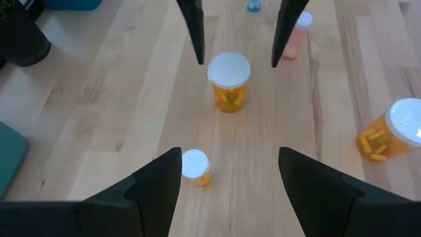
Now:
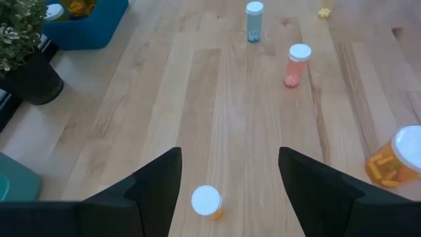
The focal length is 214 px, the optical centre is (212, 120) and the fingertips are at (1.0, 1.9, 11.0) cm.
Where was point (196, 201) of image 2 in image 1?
[185, 163]
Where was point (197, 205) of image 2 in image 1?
[186, 168]
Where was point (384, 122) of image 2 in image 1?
[379, 97]
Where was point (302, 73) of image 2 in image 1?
[302, 44]
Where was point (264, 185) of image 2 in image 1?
[254, 156]
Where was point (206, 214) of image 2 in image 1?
[193, 178]
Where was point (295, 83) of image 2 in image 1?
[293, 55]
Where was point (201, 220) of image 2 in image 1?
[189, 186]
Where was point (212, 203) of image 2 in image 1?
[200, 168]
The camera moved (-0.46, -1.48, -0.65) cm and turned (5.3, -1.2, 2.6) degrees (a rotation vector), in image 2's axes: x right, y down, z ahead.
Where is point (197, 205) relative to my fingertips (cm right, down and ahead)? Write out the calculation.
Match in image 1: (186, 168)
Lens distortion: small
Without the rotation = (186, 168) rotated by (-5.3, 1.2, -2.6) degrees = (193, 190)
Parallax in y = 190 - 205 = -15 px
Pixels from centre = 190 - 120 = 70 px
Depth = (focal length * move down - pixels from centre * move ahead) / parallax = (214 * (-1.48) - 70 * (-0.65)) / (-15) = (-316.72 - (-45.5)) / (-15) = -271.22 / (-15) = 18.1 cm
Right of the camera = (x - centre x) * depth / focal length = (197 - 212) * 18.1 / 214 = -1.3 cm
Down from the camera = (y - centre y) * depth / focal length = (205 - 120) * 18.1 / 214 = 7.2 cm
Offset = (right, down, depth) - fingertips = (-1.3, 7.2, 18.1) - (1.0, 1.9, 11.0) = (-2.3, 5.3, 7.1) cm
If I closed now, would that point be between the fingertips? no
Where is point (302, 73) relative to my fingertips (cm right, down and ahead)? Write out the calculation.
Match in image 1: (302, 44)
Lens distortion: small
Without the rotation = (302, 44) rotated by (-5.3, 1.2, -2.6) degrees = (302, 61)
Parallax in y = 61 - 73 = -12 px
Pixels from centre = 61 - 120 = -59 px
Depth = (focal length * move down - pixels from centre * move ahead) / parallax = (214 * (-1.48) - (-59) * (-0.65)) / (-12) = (-316.72 - 38.35) / (-12) = -355.07 / (-12) = 29.6 cm
Right of the camera: about 12.6 cm
Down from the camera: about -6.6 cm
Offset = (right, down, depth) - fingertips = (12.6, -6.6, 29.6) - (1.0, 1.9, 11.0) = (11.6, -8.5, 18.6) cm
If I closed now, would that point be between the fingertips? no
